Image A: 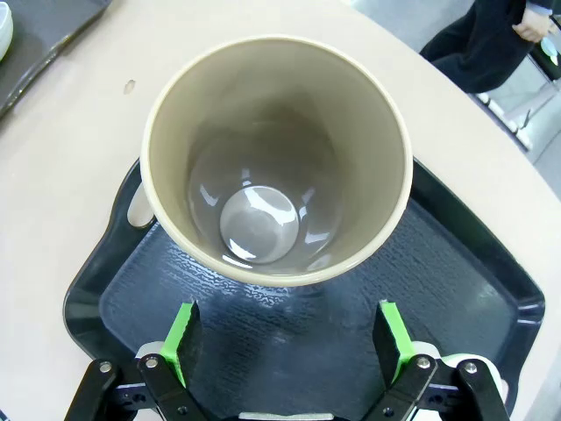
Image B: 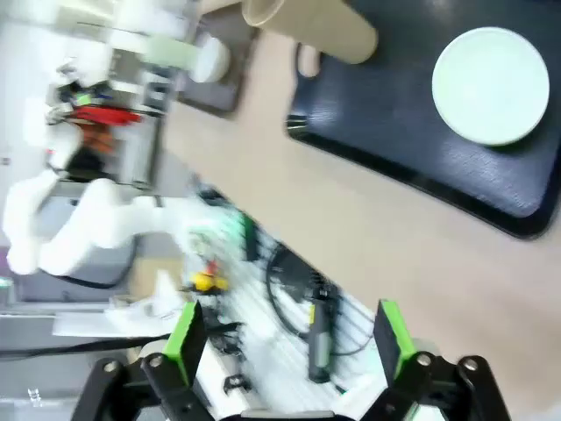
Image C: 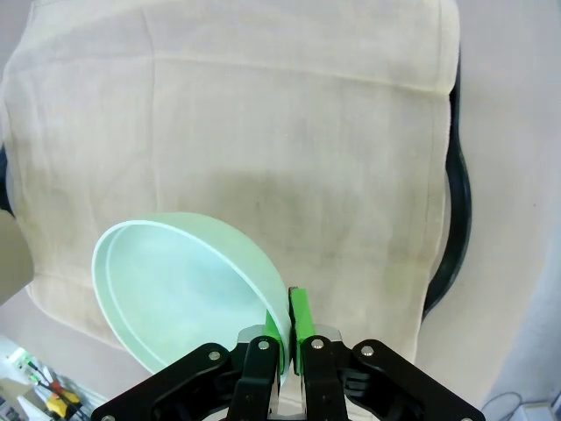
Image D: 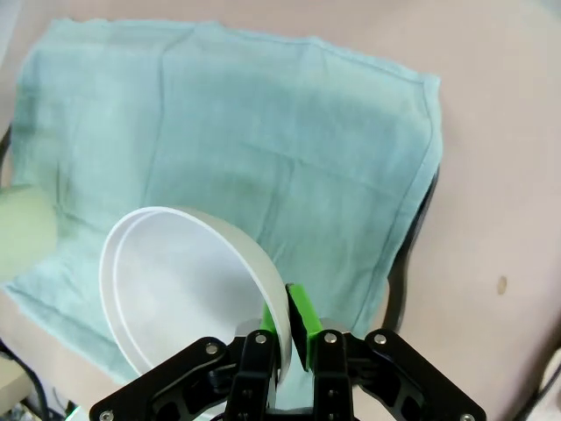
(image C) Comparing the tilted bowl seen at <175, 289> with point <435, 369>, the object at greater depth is point <435, 369>.
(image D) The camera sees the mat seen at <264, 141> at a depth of 21.6cm.
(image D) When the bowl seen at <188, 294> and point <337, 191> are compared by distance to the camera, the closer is the bowl seen at <188, 294>.
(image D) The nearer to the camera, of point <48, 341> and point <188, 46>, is point <188, 46>.
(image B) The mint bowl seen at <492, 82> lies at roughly 23.8cm from the camera.
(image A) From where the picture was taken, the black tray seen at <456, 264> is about 27.0cm away.
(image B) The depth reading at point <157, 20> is 295.2cm.
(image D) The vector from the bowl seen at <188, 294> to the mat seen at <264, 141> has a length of 11.3cm.
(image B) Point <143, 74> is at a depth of 319.0cm.
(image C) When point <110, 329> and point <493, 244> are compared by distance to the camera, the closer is point <493, 244>.
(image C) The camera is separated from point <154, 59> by 19.0cm.
